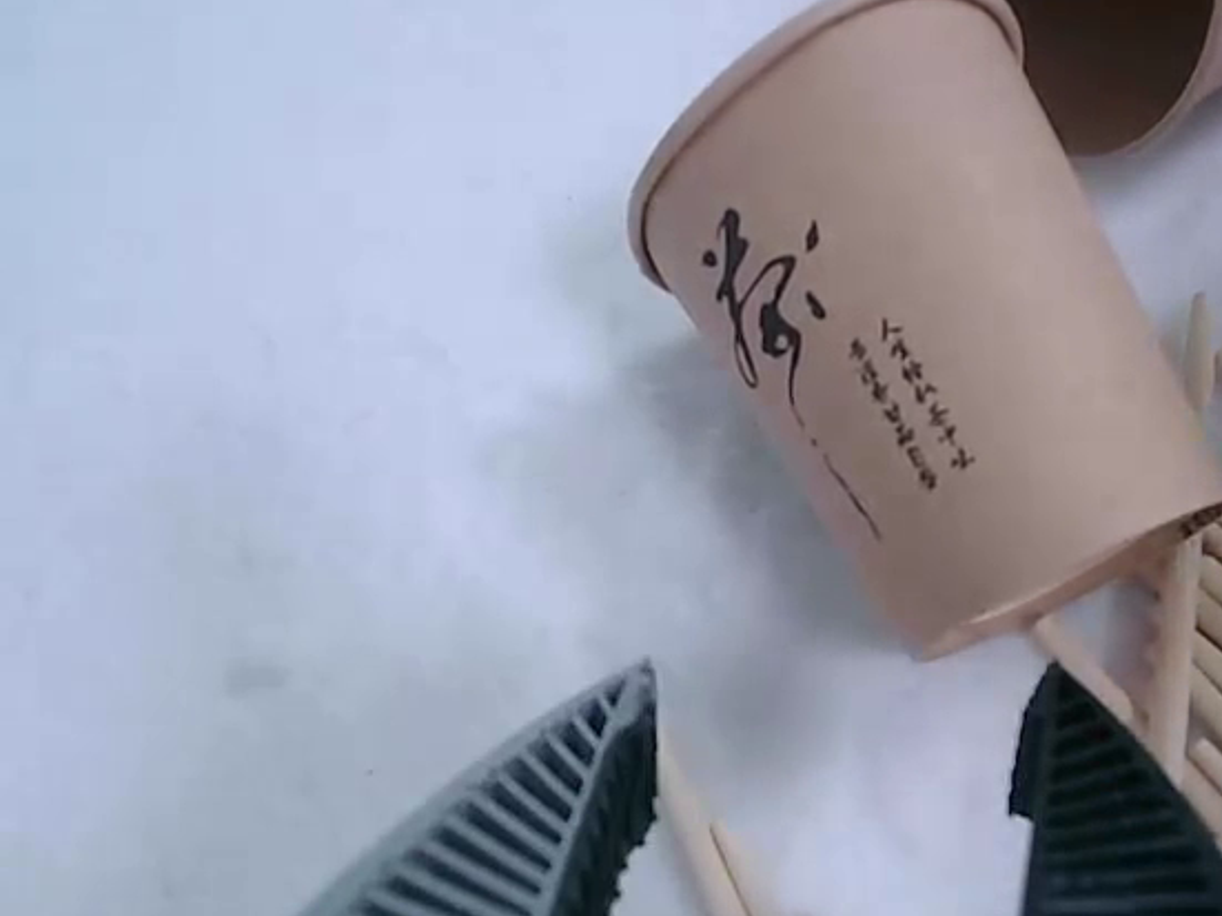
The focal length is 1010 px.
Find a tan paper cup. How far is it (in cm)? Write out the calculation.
Location: (866, 218)
Edge pixels: (752, 399), (1095, 228)
Size in pixels = sqrt((1095 - 752)^2 + (399 - 228)^2) = 383 px
True size ≈ 5.2 cm
Distance from the camera = focal length * true size / size in pixels = 1010 * 5.2 / 383 = 13.7 cm
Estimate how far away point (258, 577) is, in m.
0.180
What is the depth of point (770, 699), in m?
0.162
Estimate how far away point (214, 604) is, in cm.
17.9
